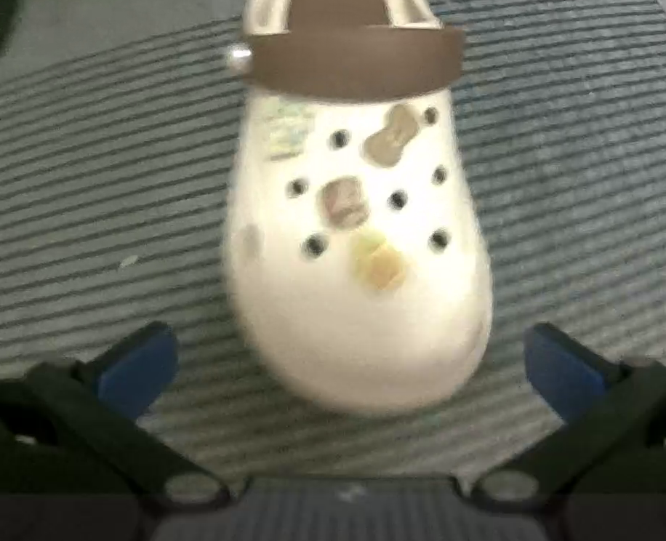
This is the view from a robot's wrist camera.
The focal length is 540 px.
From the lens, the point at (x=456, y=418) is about 0.246 m away.
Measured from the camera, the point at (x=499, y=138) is 0.282 m away.
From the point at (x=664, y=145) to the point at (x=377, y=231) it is 0.229 m.
